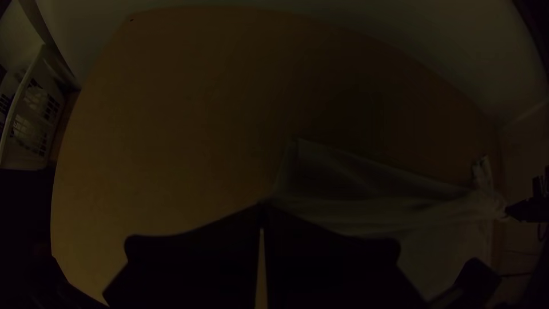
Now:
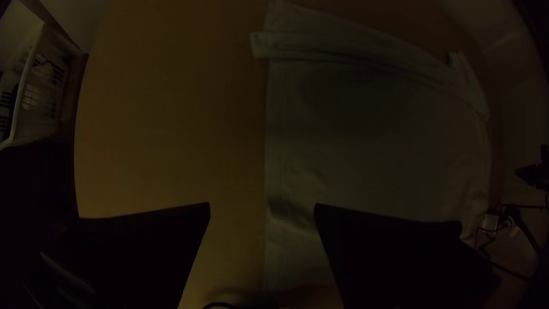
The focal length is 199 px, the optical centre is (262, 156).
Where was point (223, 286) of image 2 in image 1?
out of view
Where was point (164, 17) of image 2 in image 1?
[146, 133]
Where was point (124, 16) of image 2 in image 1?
[101, 102]
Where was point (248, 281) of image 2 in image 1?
out of view
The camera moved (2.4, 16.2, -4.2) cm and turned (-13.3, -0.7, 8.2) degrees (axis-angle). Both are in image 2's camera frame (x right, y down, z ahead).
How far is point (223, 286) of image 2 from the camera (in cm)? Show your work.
Match in image 1: out of view, so can't triangulate
Depth by eye ≈ 20.3 cm
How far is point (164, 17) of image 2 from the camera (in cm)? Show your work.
Match in image 1: (146, 133)
Lens distortion: too large to triangulate
Depth by eye ≈ 21.6 cm
